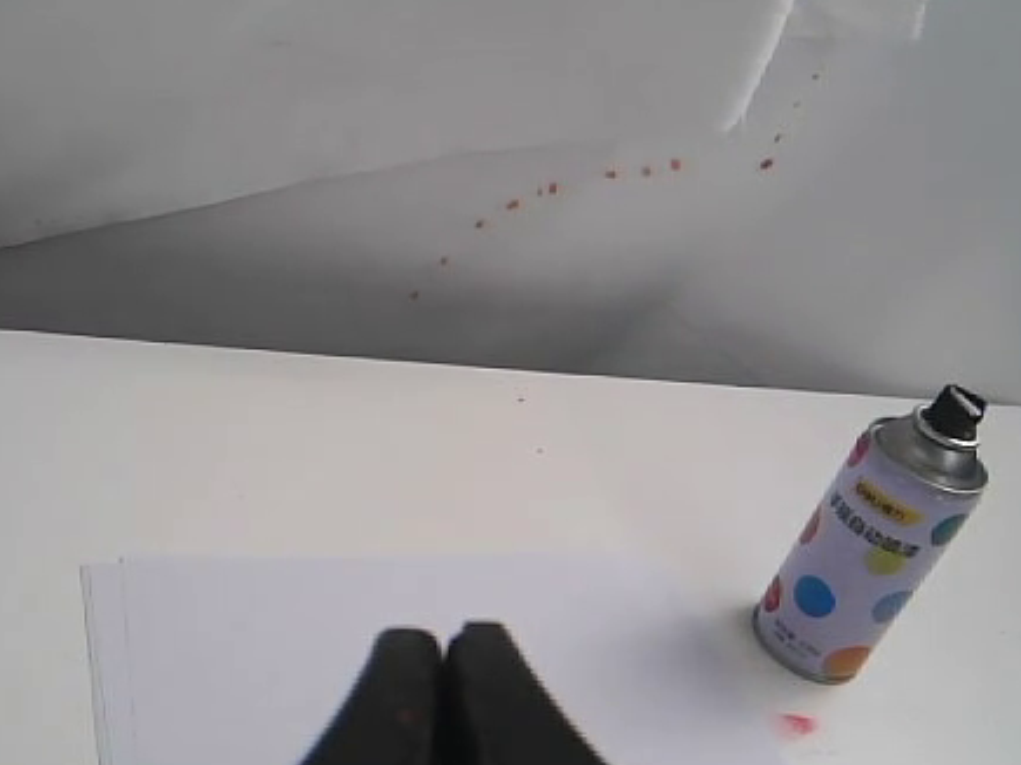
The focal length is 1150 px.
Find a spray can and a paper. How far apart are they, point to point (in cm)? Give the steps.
Spray can: at (909, 486), depth ≈ 53.8 cm
Paper: at (226, 658), depth ≈ 51.7 cm
Difference in the image plane ≈ 32.2 cm
Depth difference = 53.8 - 51.7 = 2.1 cm
Distance = √(difference in the image plane² + depth difference²) = √(32.2² + 2.1²) = 32.3 cm
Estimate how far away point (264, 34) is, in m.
0.659
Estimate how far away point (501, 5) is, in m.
0.675
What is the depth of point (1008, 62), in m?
0.772
